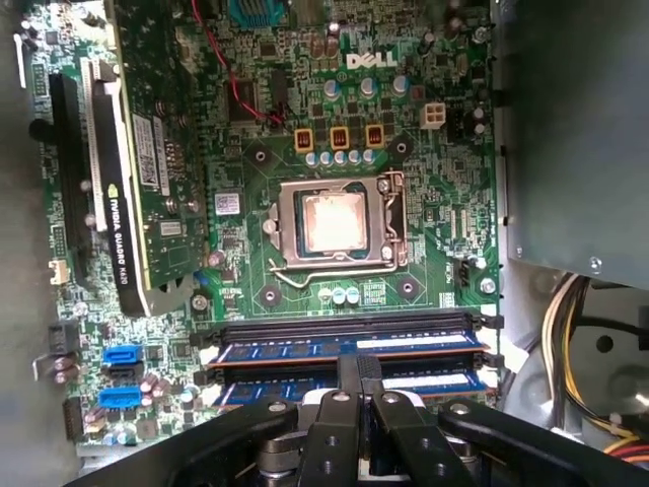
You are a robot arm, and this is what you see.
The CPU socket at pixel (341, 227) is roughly 0.051 metres across.
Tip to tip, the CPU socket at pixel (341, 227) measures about 0.073 metres.
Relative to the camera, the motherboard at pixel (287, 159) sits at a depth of 0.213 metres.
